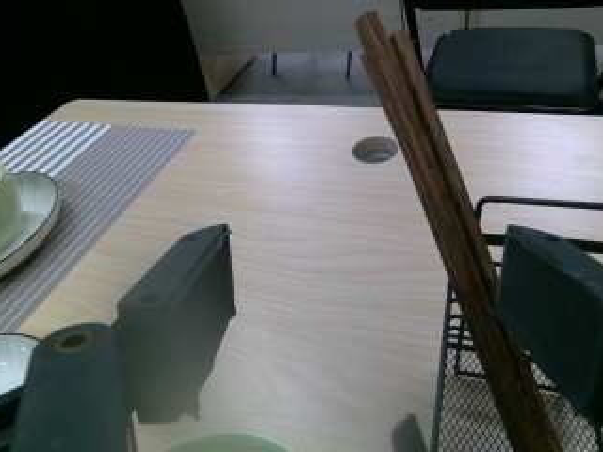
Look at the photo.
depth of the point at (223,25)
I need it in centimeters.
171.9 centimeters
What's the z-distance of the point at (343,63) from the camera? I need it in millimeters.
2059 millimeters
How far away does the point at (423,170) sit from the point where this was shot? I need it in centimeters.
14.6 centimeters
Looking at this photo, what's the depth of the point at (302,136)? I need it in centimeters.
49.2 centimeters
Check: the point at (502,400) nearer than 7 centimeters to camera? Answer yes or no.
no
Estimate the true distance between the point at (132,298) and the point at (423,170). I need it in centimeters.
11.0 centimeters
